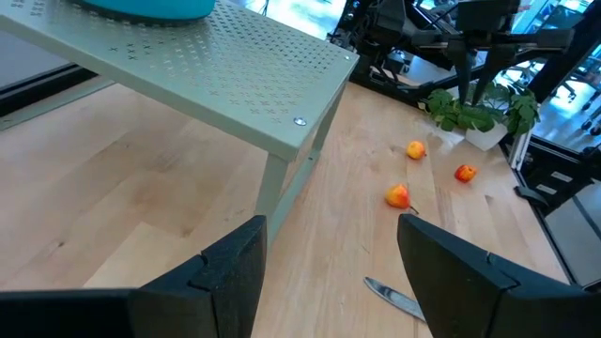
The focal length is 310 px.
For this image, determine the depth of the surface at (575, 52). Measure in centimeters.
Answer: 57.0 cm
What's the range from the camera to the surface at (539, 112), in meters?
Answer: 0.624 m
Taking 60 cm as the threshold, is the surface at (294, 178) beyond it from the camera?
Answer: no
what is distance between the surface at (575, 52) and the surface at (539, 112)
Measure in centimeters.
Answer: 11.9 cm
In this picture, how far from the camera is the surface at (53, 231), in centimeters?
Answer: 25.9 cm
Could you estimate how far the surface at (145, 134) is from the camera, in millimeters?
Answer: 378 mm
